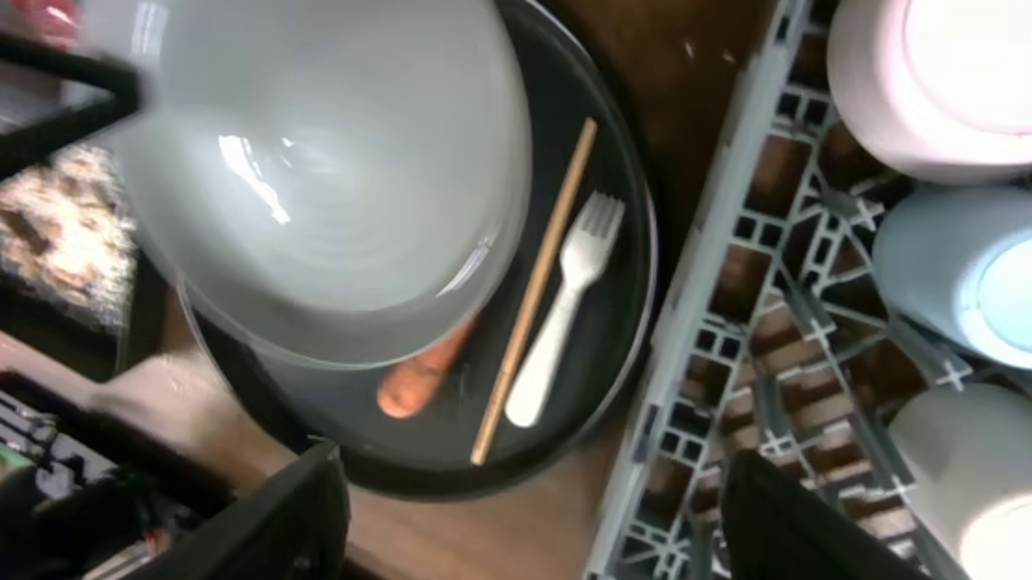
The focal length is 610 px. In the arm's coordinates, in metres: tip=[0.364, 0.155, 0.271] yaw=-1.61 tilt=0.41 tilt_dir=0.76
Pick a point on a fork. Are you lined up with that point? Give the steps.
Fork: pixel (592, 237)
Going straight down, the gripper lands at: (665, 254)
Offset right in the picture ≈ -0.043 m
Offset up in the picture ≈ 0.008 m
Picture right, in the arm's axes = (cos(yaw), sin(yaw)) = (cos(-1.61), sin(-1.61)) = (-0.039, -0.999)
Picture up, in the arm's axes = (-sin(yaw), cos(yaw)) = (0.999, -0.039)
Move = offset right · picture right + offset up · picture up = -0.043 · (-0.039, -0.999) + 0.008 · (0.999, -0.039) = (0.010, 0.043) m
New position = tip + move = (0.364, 0.155) + (0.010, 0.043) = (0.374, 0.198) m
Distance to move = √(0.010² + 0.043²) = 0.044 m
Lined up (within 0.02 m)? 0.044 ≥ 0.02, so no
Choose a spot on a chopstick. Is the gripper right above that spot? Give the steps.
Chopstick: pixel (551, 242)
Going straight down, the gripper lands at: (665, 254)
Offset right in the picture ≈ -0.069 m
Offset up in the picture ≈ 0.003 m
Picture right, in the arm's axes = (cos(yaw), sin(yaw)) = (cos(-1.61), sin(-1.61)) = (-0.039, -0.999)
Picture up, in the arm's axes = (-sin(yaw), cos(yaw)) = (0.999, -0.039)
Move = offset right · picture right + offset up · picture up = -0.069 · (-0.039, -0.999) + 0.003 · (0.999, -0.039) = (0.006, 0.069) m
New position = tip + move = (0.364, 0.155) + (0.006, 0.069) = (0.370, 0.224) m
Distance to move = √(0.006² + 0.069²) = 0.069 m
Lined up (within 0.02 m)? 0.069 ≥ 0.02, so no
